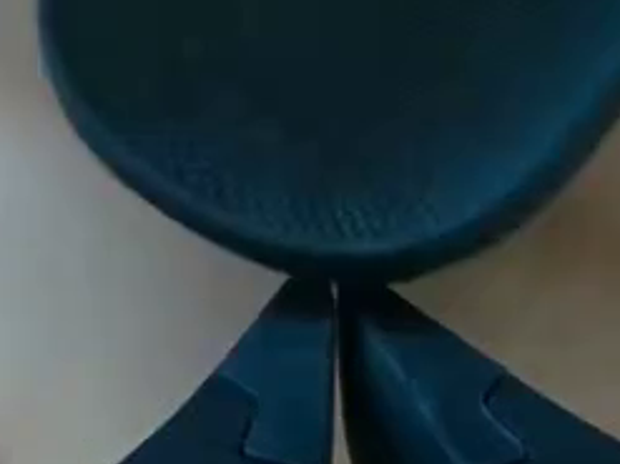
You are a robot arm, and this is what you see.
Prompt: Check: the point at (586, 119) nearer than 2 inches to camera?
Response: No.

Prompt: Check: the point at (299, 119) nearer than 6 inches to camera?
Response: Yes.

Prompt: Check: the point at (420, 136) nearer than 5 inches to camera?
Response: Yes.

